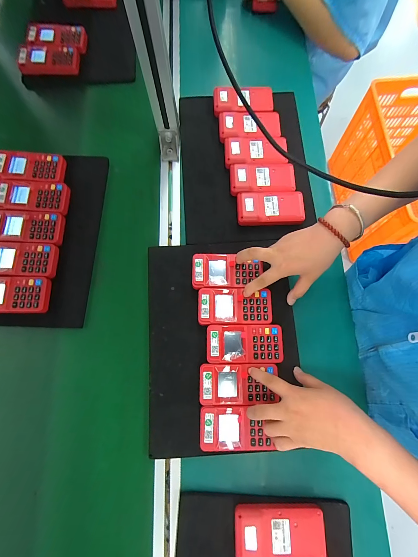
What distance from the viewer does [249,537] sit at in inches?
11.21

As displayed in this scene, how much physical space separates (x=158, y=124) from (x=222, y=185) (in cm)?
16.5

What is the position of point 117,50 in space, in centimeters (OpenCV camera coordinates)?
(-19.7, -49.0, 58.6)

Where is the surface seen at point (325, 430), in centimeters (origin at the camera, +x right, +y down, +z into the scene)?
(13.7, 17.9, 25.6)

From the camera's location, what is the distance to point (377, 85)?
0.991m

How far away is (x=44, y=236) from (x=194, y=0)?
0.718 metres

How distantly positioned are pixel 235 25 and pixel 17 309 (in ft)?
2.633

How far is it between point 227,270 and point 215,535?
397 millimetres

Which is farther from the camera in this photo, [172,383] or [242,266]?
[242,266]

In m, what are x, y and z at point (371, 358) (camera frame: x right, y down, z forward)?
(0.247, 0.122, 0.339)

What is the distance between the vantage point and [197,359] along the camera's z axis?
384 millimetres

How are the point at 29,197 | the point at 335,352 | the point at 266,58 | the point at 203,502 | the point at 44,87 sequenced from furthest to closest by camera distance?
the point at 266,58 → the point at 44,87 → the point at 29,197 → the point at 335,352 → the point at 203,502

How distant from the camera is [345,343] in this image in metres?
0.396

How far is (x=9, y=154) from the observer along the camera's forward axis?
1.616ft

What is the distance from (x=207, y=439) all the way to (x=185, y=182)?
0.463 meters

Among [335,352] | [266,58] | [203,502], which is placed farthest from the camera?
[266,58]

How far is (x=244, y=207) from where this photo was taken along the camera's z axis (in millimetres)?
448

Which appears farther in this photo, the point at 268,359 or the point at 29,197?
the point at 29,197

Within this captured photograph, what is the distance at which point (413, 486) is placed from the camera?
0.649 feet

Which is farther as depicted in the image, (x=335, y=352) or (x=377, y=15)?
(x=377, y=15)

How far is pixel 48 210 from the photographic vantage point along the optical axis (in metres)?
0.462

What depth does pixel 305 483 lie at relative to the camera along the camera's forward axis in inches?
12.96

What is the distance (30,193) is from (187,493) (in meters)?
0.581
